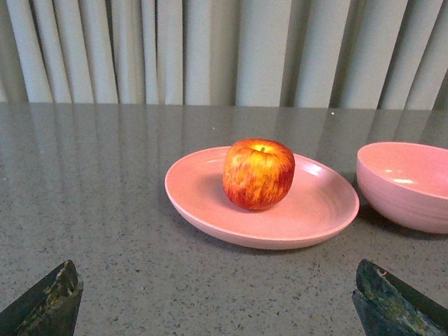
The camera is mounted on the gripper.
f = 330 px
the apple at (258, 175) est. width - 7 centimetres
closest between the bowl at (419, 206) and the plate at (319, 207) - the bowl
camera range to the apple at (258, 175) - 31 centimetres
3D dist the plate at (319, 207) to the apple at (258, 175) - 9 centimetres
